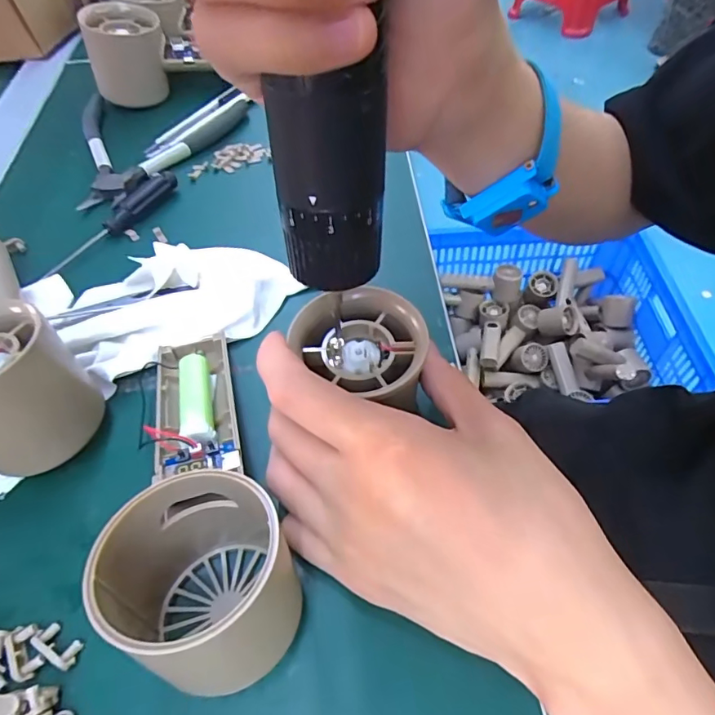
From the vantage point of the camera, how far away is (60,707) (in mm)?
175

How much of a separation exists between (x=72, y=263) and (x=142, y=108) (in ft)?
0.620

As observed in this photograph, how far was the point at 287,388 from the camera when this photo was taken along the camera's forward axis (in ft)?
0.578

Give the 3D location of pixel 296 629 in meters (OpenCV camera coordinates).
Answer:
(-0.023, 0.104, 0.186)

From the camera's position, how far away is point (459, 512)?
158 mm

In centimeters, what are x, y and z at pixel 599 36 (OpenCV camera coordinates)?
(92.9, -122.8, 191.4)

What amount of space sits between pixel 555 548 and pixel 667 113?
9.89 inches

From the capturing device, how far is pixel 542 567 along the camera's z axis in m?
0.148

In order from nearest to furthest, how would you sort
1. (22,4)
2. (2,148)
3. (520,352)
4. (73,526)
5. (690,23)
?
(73,526), (2,148), (22,4), (520,352), (690,23)

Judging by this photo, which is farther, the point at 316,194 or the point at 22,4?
the point at 22,4

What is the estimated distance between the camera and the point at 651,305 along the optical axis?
878mm

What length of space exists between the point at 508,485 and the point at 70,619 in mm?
174

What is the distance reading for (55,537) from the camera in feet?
0.697

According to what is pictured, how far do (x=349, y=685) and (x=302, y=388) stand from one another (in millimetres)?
109

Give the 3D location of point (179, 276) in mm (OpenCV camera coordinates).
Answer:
(-101, -46, 288)

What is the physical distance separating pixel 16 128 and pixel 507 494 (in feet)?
1.557

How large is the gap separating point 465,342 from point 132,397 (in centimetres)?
79.4

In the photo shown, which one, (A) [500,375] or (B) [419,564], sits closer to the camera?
(B) [419,564]

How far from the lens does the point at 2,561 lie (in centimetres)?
20.8

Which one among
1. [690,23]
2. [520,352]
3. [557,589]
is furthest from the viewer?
[690,23]

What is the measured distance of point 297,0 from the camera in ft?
0.349

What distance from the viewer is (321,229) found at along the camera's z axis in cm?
15.7

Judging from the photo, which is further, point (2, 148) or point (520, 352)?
point (520, 352)
